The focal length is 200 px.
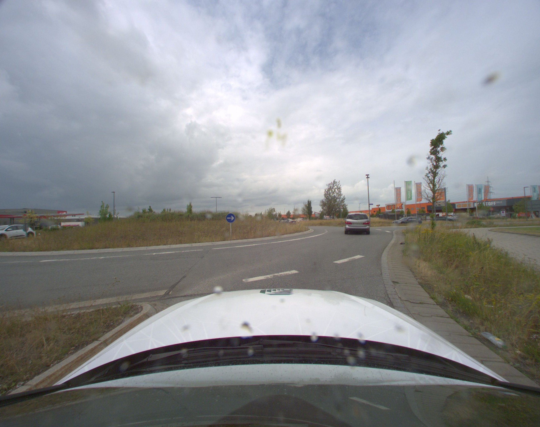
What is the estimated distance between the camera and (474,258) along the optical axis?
18.6ft

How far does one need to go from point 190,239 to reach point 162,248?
8.22ft

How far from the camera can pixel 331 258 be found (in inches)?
265

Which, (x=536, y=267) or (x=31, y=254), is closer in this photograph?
(x=536, y=267)

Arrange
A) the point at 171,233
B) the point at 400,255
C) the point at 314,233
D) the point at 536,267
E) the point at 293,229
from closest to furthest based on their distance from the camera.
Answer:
the point at 536,267 < the point at 400,255 < the point at 171,233 < the point at 314,233 < the point at 293,229

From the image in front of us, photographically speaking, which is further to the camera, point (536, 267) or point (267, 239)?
point (267, 239)

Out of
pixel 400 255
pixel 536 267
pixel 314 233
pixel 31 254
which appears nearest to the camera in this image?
pixel 536 267

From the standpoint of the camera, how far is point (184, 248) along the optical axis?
30.4 feet

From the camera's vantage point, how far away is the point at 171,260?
22.5 feet

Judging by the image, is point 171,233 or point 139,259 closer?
point 139,259

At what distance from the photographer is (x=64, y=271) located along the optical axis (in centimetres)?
580

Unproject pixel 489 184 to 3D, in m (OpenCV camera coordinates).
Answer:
(57.94, -7.29, 54.40)

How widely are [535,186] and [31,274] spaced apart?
9896 centimetres

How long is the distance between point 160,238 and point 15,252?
5.98 metres

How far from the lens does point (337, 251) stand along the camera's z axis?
25.6 ft

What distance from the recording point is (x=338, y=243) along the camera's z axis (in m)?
10.1

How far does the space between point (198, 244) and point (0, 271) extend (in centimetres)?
611

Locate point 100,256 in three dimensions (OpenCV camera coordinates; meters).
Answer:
(-6.83, 1.74, 7.99)

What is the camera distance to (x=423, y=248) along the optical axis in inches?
279

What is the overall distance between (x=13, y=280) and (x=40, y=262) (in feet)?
9.88

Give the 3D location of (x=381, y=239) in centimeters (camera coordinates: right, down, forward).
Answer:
(594, 147, 1116)

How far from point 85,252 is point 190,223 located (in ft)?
22.3

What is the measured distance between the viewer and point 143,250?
357 inches
